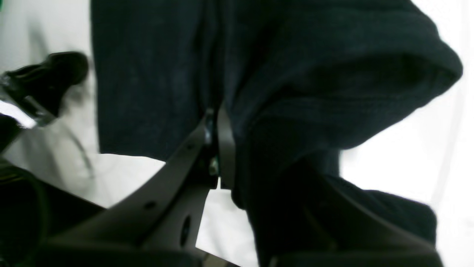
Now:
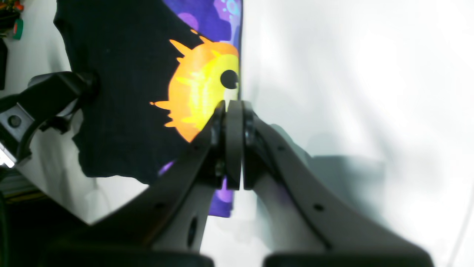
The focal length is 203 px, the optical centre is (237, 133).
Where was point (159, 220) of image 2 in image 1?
on the gripper
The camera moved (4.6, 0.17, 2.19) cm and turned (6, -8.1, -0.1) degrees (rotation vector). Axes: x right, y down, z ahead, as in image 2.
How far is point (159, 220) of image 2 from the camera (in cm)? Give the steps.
Match in image 1: it moves with the camera, so can't triangulate
Depth by eye ≈ 5.3 cm
